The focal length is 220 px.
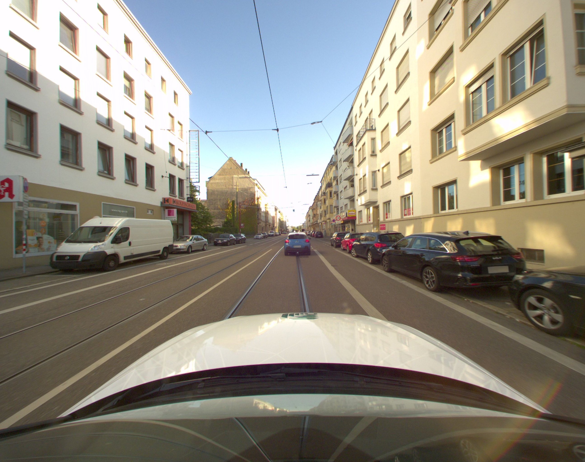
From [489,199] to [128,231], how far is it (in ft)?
52.2

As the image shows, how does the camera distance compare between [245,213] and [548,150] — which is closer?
[548,150]

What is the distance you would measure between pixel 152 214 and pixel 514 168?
902 inches

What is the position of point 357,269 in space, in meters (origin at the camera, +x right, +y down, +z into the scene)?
(2.39, 1.56, 8.57)

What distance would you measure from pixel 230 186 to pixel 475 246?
65.9 metres

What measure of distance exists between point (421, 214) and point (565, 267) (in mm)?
10812

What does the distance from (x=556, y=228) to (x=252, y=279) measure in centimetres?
924

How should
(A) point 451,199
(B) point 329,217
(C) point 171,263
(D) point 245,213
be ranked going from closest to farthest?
(C) point 171,263, (A) point 451,199, (B) point 329,217, (D) point 245,213

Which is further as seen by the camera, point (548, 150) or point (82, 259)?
point (82, 259)

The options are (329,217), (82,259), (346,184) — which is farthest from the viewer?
(329,217)

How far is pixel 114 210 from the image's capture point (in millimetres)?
14774

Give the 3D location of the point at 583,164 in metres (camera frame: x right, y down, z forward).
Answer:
(7.57, -1.70, 5.78)

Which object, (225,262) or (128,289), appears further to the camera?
(225,262)

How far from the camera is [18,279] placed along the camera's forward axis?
313 inches

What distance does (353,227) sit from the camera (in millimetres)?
31612

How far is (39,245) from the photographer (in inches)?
422

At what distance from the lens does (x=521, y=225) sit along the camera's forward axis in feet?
24.3

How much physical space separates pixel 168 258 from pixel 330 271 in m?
11.2

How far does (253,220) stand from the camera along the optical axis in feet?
212

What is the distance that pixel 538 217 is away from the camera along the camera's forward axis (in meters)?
6.90

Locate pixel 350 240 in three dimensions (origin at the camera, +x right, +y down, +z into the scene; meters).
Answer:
(3.69, 0.74, 14.92)

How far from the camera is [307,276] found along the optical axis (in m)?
7.38

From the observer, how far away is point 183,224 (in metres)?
24.6
